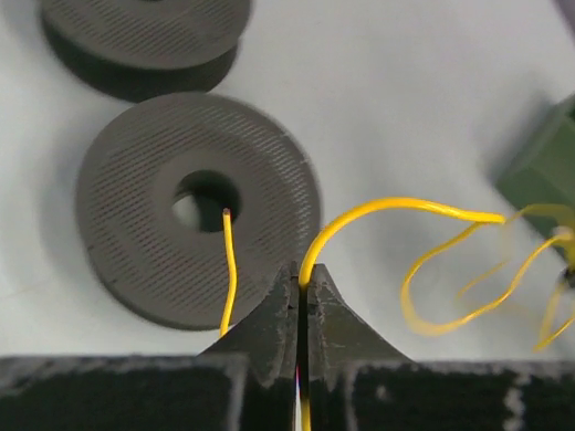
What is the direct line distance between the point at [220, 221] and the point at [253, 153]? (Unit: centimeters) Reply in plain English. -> Taking depth into account, the point at [220, 221] and the point at [253, 153] are 7.8 centimeters apart.
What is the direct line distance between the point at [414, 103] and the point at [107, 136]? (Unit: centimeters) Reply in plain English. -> Taking depth into account, the point at [414, 103] and the point at [107, 136] are 36.4 centimeters apart.
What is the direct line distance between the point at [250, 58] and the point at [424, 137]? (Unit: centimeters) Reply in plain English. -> Taking depth into account, the point at [250, 58] and the point at [424, 137] are 22.4 centimeters apart.
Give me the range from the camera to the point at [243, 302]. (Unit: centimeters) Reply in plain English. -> Seen from the camera, the point at [243, 302] lies at a depth of 37.4 centimeters.
